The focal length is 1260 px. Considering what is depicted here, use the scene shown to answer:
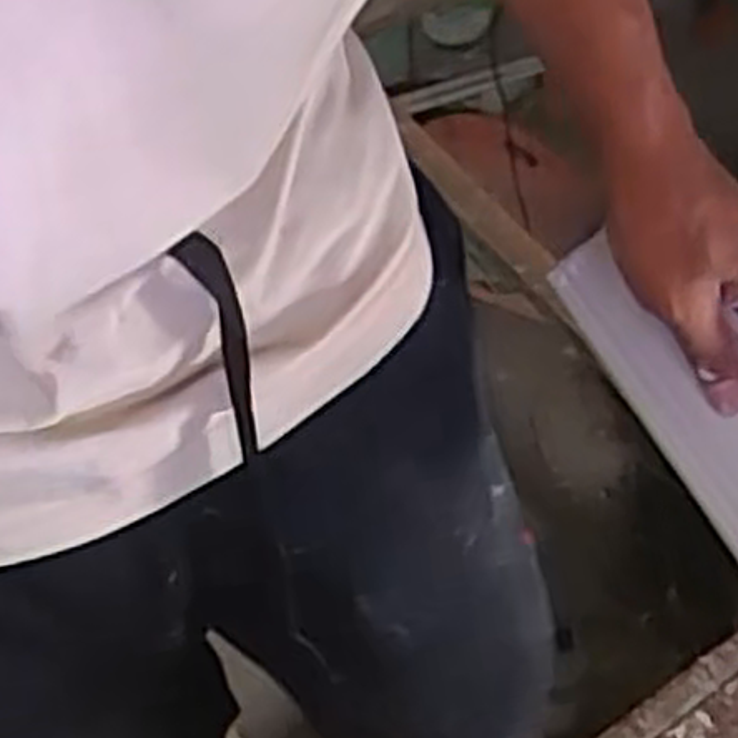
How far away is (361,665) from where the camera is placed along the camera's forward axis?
2.027 feet

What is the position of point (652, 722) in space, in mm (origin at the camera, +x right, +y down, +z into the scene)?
(302, 376, 1304)

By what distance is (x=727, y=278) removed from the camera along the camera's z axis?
0.547 metres

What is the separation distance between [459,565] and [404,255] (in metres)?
0.157

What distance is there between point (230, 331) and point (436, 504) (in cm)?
15.6

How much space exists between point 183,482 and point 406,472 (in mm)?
102

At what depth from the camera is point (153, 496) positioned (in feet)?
1.779

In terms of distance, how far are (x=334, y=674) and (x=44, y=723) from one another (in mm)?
177

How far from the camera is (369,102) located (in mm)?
554

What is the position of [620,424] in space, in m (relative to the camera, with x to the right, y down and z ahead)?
(0.508, 0.112, 2.485)

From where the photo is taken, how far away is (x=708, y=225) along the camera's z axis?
0.537 m

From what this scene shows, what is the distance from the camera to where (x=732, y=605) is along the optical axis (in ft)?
6.993

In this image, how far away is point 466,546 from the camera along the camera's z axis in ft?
1.982

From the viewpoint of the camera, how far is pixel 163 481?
1.768 ft

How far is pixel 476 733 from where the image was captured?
685 mm

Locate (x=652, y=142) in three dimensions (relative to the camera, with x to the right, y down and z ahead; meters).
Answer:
(0.121, -0.097, 0.529)

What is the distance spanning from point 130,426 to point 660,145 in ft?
0.813
